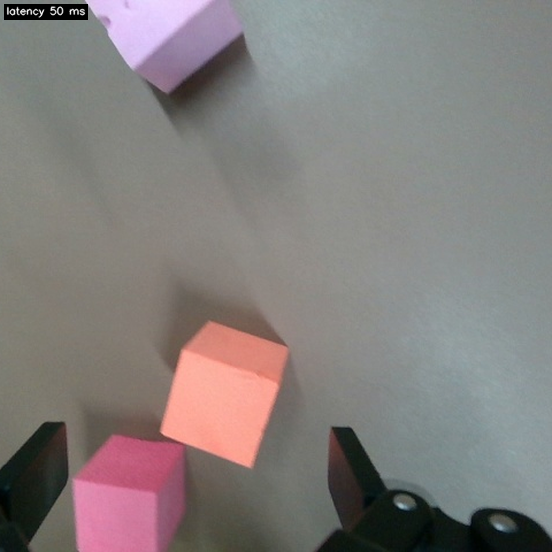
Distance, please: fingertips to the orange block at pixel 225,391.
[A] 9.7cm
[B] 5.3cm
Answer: A
